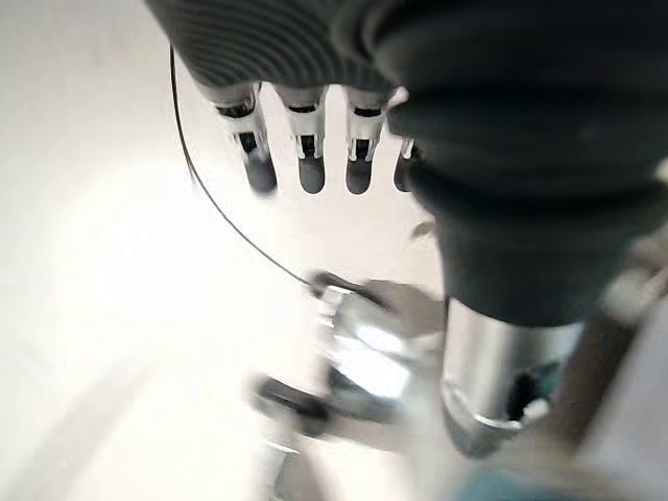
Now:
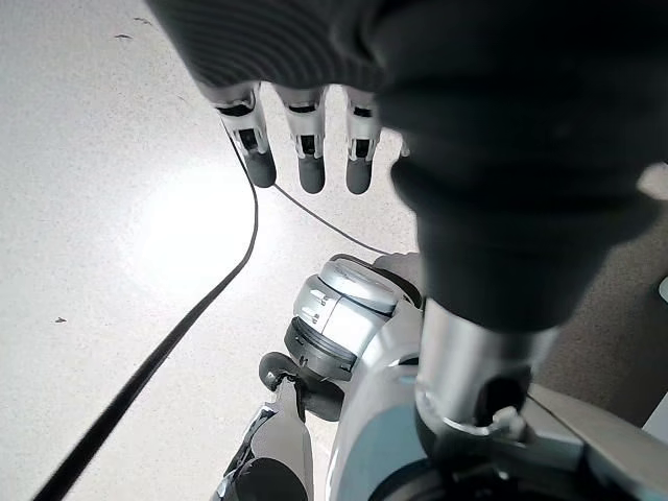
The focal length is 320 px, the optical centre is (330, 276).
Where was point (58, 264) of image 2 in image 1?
[28, 294]
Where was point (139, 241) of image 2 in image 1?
[114, 267]
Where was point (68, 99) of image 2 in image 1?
[34, 128]
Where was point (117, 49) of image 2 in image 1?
[85, 80]
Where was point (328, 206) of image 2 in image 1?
[302, 225]
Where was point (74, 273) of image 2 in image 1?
[45, 303]
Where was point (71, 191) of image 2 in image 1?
[40, 220]
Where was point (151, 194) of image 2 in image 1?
[126, 220]
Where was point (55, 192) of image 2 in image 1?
[23, 221]
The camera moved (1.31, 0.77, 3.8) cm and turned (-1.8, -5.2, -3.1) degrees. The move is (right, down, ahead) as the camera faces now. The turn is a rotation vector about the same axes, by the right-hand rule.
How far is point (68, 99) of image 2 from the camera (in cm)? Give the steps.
In image 1: (34, 128)
Lens distortion: small
Without the rotation = (34, 128) rotated by (1.8, 5.2, 3.1) degrees = (88, 113)
Parallax in x = 88 - 68 = 20 px
Pixels from centre = 88 - 330 = -242 px
Depth = (focal length · move right - pixels from centre · move ahead) / parallax = (320 · 1.31 - (-242) · 3.8) / 20 = (419.2 - (-919.6)) / 20 = 1338.8 / 20 = 66.9 cm
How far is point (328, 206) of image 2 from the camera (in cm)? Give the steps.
In image 1: (302, 225)
Lens distortion: small
Without the rotation = (302, 225) rotated by (1.8, 5.2, 3.1) degrees = (334, 214)
Parallax in y = 214 - 206 = 8 px, too small to triangulate
Depth ≈ 61.6 cm
